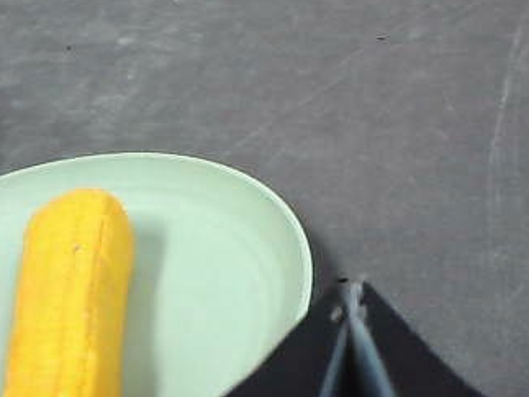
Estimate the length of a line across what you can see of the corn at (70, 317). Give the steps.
True size ≈ 3.9 cm
Opposite edges: (13, 312), (125, 323)
Apparent size = sqrt((125 - 13)^2 + (323 - 312)^2) = 113 px
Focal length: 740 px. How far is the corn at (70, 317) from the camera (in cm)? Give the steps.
Depth = focal length * true size / apparent size = 740 * 3.9 / 113 = 25.5 cm
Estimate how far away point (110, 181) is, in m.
0.361
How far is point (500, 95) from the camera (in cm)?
43.9
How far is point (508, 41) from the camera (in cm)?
49.9
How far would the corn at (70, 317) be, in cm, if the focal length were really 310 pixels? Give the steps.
Depth = focal length * true size / apparent size = 310 * 3.9 / 113 = 10.7 cm
